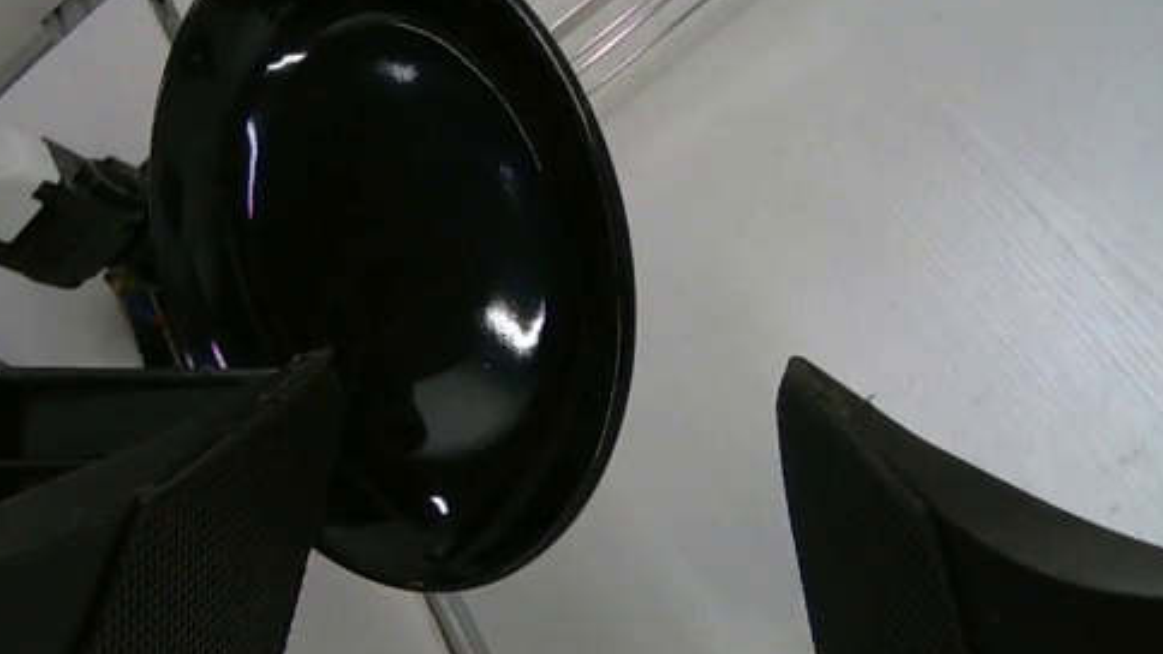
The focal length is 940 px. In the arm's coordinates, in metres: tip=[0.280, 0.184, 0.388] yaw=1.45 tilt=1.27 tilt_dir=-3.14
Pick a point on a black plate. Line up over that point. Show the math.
Black plate: pixel (385, 183)
Going straight down, the gripper lands at: (617, 411)
Error right in the image ~ -0.058 m
Error up in the image ~ 0.058 m
Image right, in the arm's axes = (cos(yaw), sin(yaw)) = (cos(1.45), sin(1.45)) = (0.121, 0.993)
Image up, in the arm's axes = (-sin(yaw), cos(yaw)) = (-0.993, 0.121)
Move = error right * image right + error up * image up = -0.058 * (0.121, 0.993) + 0.058 * (-0.993, 0.121) = (-0.065, -0.051) m
Target = tip + move = (0.280, 0.184) + (-0.065, -0.051) = (0.215, 0.133) m
Length of the move = sqrt((-0.065)**2 + (-0.051)**2) = 0.083 m
Already lined up (within 0.02 m)? 0.083 >= 0.02, so no
